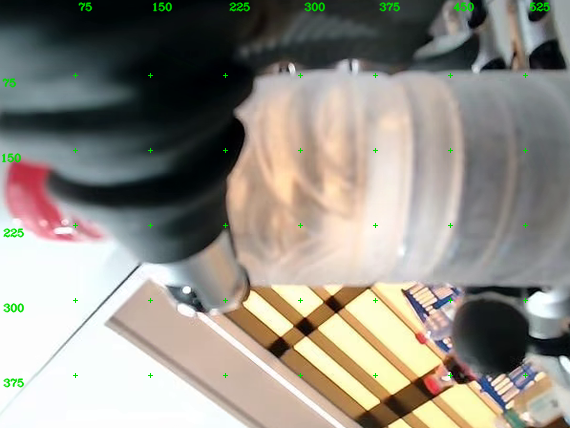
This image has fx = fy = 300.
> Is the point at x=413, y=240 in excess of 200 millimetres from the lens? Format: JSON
{"result": false}
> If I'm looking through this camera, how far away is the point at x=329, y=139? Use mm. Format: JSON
{"result_mm": 102}
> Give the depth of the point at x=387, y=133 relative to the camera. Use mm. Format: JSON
{"result_mm": 102}
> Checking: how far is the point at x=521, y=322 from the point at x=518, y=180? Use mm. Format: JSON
{"result_mm": 129}
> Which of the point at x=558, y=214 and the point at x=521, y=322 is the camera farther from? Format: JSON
{"result": "point at x=521, y=322"}
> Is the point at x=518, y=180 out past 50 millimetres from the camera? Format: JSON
{"result": true}
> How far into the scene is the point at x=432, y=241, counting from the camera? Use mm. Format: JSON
{"result_mm": 109}
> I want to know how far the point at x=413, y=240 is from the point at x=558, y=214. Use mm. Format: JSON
{"result_mm": 47}
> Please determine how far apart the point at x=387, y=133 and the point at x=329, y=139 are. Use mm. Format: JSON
{"result_mm": 18}
